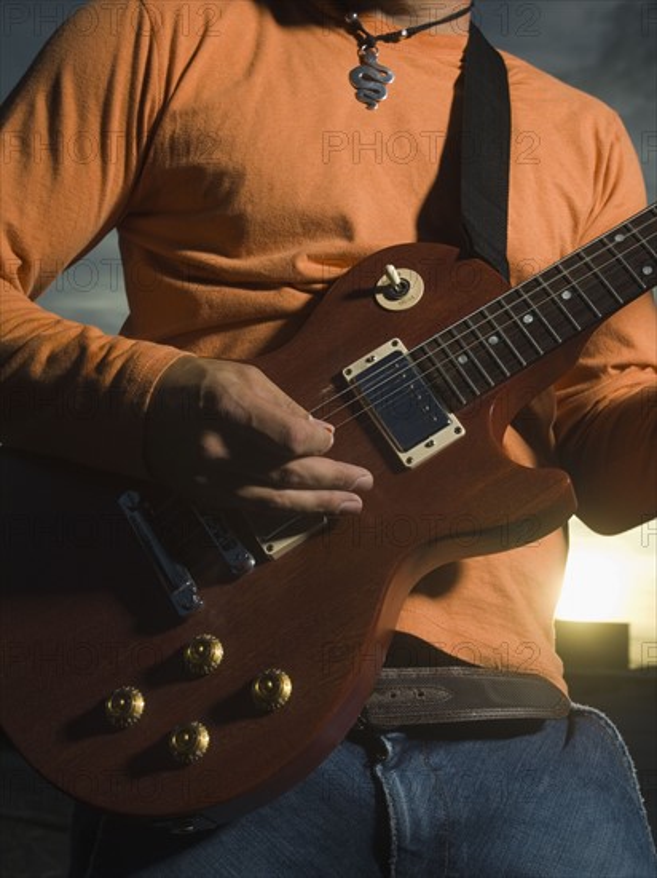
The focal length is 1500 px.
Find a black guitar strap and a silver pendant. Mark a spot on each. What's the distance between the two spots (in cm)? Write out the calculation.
Black guitar strap: at (487, 152), depth: about 120.7 cm
Silver pendant: at (370, 79), depth: about 122.4 cm
Gap in the image plane: about 11.3 cm
Depth gap = 122.4 - 120.7 = 1.7 cm
Straight-line distance = sqrt(gap in the image plane^2 + depth gap^2) = sqrt(11.3^2 + 1.7^2) = 11.4 cm
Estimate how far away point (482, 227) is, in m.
1.159
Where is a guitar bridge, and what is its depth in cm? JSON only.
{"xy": [161, 556], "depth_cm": 104.8}
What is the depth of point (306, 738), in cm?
97.4
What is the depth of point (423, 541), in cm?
103.8
